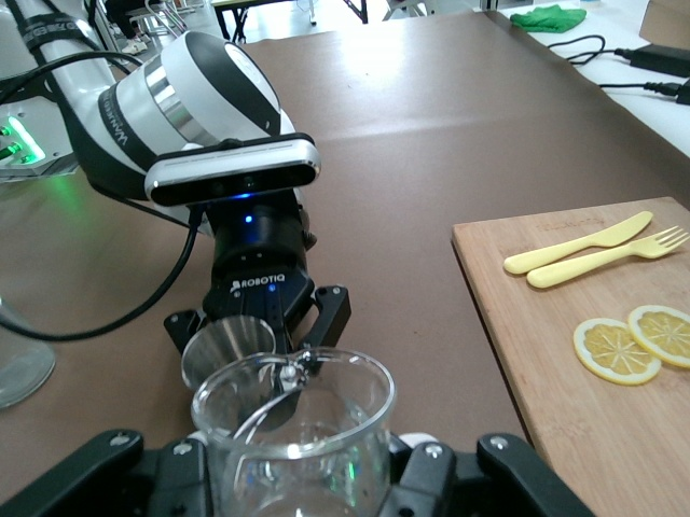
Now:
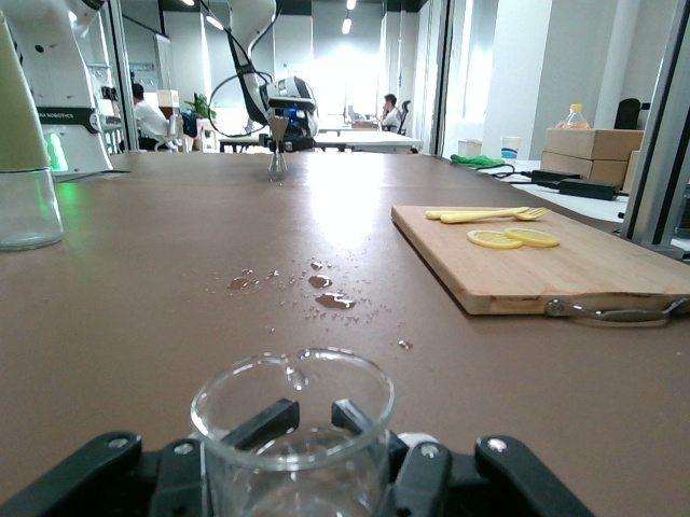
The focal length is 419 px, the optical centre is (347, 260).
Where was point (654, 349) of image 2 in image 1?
out of view
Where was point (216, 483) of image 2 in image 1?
on the gripper
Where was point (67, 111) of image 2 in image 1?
[16, 83]
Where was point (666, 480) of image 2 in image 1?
out of view
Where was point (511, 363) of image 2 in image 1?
out of view
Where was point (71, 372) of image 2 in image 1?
out of view
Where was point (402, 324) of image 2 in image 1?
out of view
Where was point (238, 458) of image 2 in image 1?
on the gripper
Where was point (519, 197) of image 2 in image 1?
[621, 136]
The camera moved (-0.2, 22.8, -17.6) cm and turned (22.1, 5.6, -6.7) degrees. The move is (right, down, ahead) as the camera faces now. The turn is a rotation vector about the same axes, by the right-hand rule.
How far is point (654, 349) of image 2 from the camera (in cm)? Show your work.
Match in image 1: out of view, so can't triangulate
Depth by eye ≈ 27.7 cm
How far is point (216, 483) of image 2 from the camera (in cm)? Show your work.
Match in image 1: it moves with the camera, so can't triangulate
Depth by eye ≈ 9.8 cm
